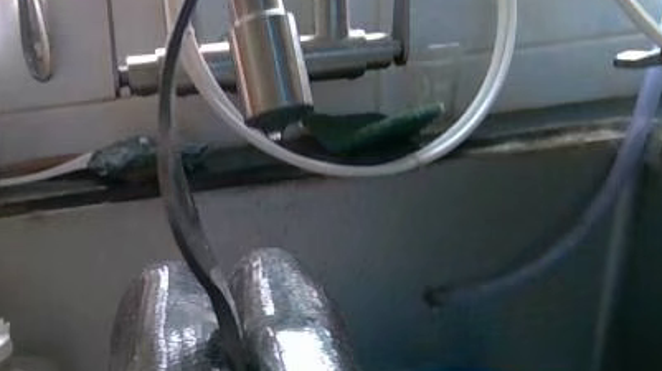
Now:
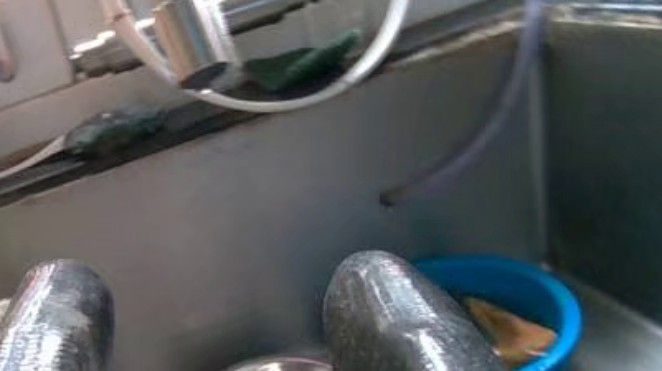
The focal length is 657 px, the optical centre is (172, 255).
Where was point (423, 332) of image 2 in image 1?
on the gripper
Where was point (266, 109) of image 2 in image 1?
[323, 170]
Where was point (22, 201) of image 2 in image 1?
[28, 216]
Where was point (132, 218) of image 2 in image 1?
[147, 260]
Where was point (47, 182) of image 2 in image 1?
[61, 200]
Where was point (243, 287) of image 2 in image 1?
hidden
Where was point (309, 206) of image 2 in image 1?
[345, 288]
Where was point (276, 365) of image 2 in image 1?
out of view
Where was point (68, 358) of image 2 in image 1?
on the gripper
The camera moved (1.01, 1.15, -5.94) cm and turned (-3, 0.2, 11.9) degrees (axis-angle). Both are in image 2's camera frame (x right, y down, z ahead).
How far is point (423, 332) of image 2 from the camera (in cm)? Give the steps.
In image 1: it moves with the camera, so can't triangulate
Depth by eye ≈ 7.3 cm
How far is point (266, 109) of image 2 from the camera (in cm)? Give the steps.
In image 1: (323, 170)
Lens distortion: small
With the camera's turn undone = (323, 170) rotated by (3, -0.2, -11.9) degrees = (297, 106)
Parallax in x = 297 − 266 = 31 px
Pixels from centre = 297 − 172 = 125 px
Depth = (focal length × move right − pixels from centre × move ahead) / parallax = (657 × 1.01 − 125 × (-5.94)) / 31 = (663.57 − (-742.5)) / 31 = 1406.07 / 31 = 45.4 cm
